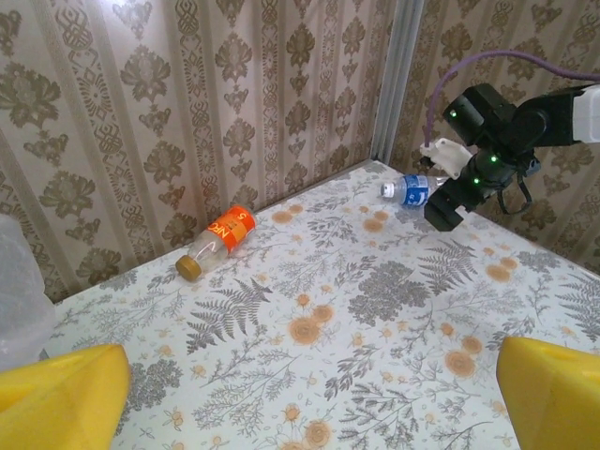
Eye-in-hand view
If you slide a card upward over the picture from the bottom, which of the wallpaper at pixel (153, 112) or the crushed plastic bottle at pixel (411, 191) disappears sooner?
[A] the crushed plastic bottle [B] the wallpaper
[A] the crushed plastic bottle
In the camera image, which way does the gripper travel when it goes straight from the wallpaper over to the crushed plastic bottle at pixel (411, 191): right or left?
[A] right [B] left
[A] right
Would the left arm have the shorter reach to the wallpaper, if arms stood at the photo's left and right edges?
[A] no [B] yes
[B] yes
